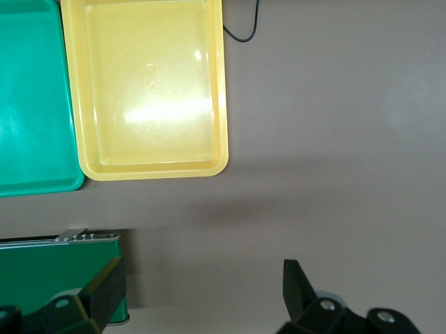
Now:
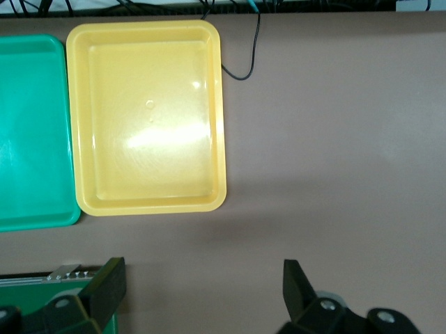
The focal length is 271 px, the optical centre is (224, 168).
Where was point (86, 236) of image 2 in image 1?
[90, 201]
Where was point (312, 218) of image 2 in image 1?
[313, 184]
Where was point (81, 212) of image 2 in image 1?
[85, 177]
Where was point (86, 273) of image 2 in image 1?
[92, 235]
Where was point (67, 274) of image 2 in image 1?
[74, 236]
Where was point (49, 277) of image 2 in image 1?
[56, 240]
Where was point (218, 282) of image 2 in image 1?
[220, 245]
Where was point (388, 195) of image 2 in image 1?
[390, 161]
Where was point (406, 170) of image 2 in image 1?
[410, 136]
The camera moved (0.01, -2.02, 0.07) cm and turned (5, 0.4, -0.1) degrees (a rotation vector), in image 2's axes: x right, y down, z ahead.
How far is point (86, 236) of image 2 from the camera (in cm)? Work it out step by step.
Match in image 1: (90, 201)
Lens distortion: small
With the camera's turn undone = (90, 201) rotated by (-5, -0.4, 0.1) degrees = (86, 225)
Parallax in y = 225 - 236 = -11 px
Pixels from centre = 225 - 168 = 57 px
Depth = (focal length * move down - pixels from centre * move ahead) / parallax = (271 * (-2.02) - 57 * 0.07) / (-11) = (-547.42 - 3.99) / (-11) = -551.41 / (-11) = 50.1 cm
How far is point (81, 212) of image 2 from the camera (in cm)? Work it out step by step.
Match in image 1: (85, 177)
Lens distortion: small
With the camera's turn undone = (85, 177) rotated by (-5, -0.4, 0.1) degrees = (82, 201)
Parallax in y = 201 - 212 = -11 px
Pixels from centre = 201 - 168 = 33 px
Depth = (focal length * move down - pixels from centre * move ahead) / parallax = (271 * (-2.02) - 33 * 0.07) / (-11) = (-547.42 - 2.31) / (-11) = -549.73 / (-11) = 50.0 cm
